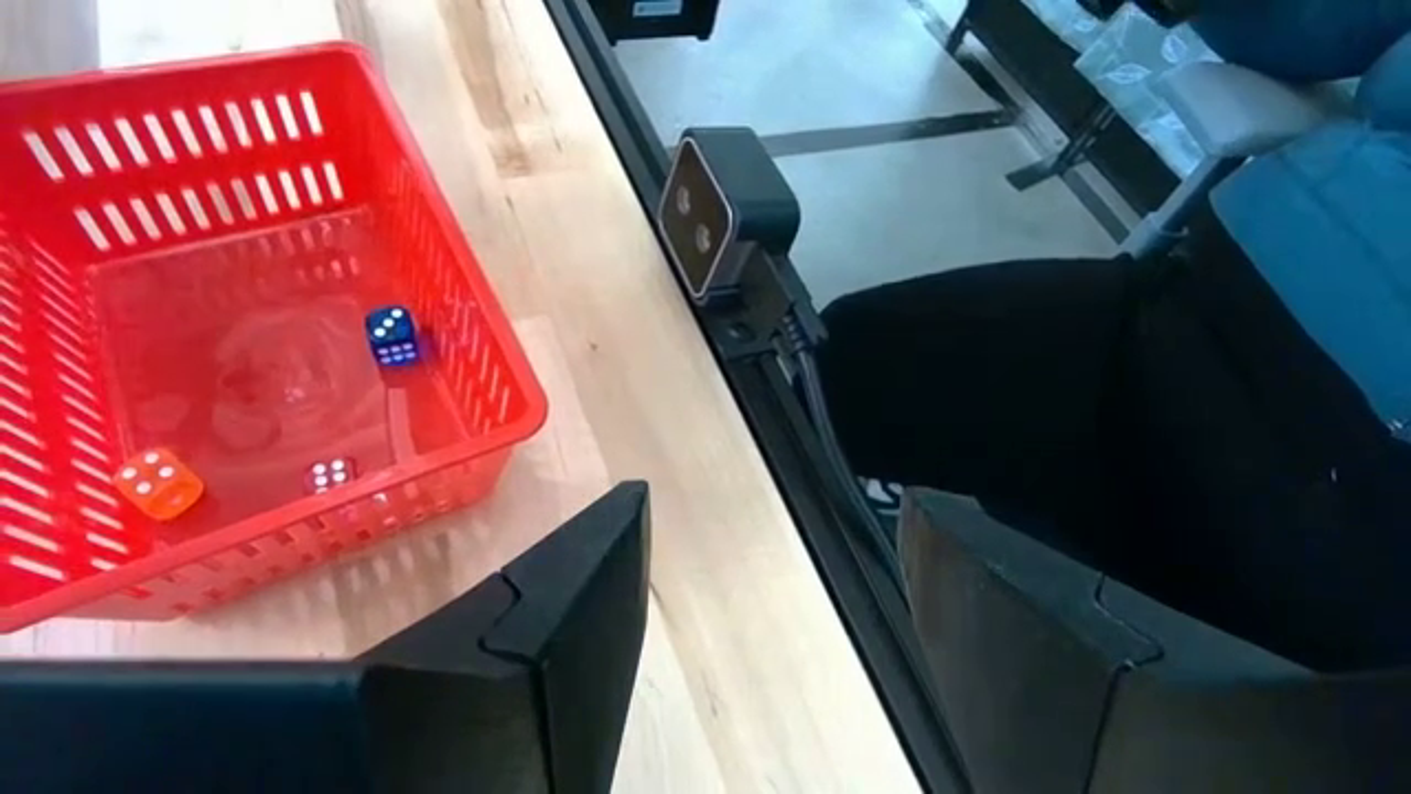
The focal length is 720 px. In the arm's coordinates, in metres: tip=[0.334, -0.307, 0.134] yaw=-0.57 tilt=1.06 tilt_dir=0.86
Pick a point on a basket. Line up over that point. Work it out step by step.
Basket: pixel (475, 331)
Going straight down, the gripper lands at: (647, 727)
Offset right in the picture ≈ -0.061 m
Offset up in the picture ≈ 0.082 m
Picture right, in the arm's axes = (cos(yaw), sin(yaw)) = (cos(-0.57), sin(-0.57)) = (0.842, -0.540)
Picture up, in the arm's axes = (-sin(yaw), cos(yaw)) = (0.540, 0.842)
Move = offset right × picture right + offset up × picture up = -0.061 × (0.842, -0.540) + 0.082 × (0.540, 0.842) = (-0.007, 0.102) m
Goal = tip + move = (0.334, -0.307) + (-0.007, 0.102) = (0.327, -0.205) m
Length of the move = √((-0.007)² + 0.102²) = 0.102 m
Lined up already (within 0.02 m)? 0.102 ≥ 0.02, so no
